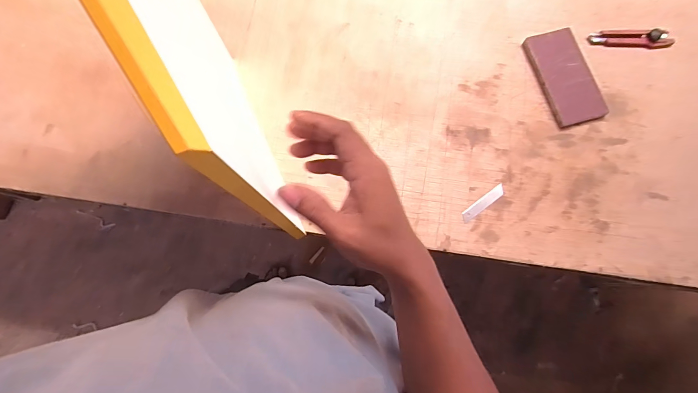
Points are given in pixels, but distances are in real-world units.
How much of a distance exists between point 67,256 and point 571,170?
181.4 cm

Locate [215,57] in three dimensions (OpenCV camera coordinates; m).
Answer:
(-0.241, -0.250, 0.605)

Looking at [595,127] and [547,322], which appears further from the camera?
[547,322]

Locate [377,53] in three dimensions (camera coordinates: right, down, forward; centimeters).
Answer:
(5.6, -28.5, 66.8)

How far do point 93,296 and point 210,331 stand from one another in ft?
4.955

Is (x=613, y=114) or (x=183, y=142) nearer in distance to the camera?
(x=183, y=142)

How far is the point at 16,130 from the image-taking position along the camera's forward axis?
2.157 feet

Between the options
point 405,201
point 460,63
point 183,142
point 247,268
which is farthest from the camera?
point 247,268

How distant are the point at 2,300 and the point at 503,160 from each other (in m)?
1.933

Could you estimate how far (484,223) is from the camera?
1.925ft

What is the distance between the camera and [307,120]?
0.895 feet

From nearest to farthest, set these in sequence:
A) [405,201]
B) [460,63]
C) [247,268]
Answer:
1. [405,201]
2. [460,63]
3. [247,268]

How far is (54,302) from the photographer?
4.574 feet

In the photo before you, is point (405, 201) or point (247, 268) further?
point (247, 268)

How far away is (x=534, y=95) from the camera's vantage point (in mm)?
641

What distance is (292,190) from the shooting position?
260mm

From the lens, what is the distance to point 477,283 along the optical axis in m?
1.362

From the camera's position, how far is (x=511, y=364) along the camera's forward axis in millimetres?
1254

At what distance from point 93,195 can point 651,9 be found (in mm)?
1154

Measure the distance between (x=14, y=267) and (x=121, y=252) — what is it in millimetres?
431

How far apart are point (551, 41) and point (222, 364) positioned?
0.762 meters

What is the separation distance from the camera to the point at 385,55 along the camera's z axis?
66.6 centimetres

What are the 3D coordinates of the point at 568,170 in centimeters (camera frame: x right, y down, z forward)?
(40.1, -4.8, 61.4)
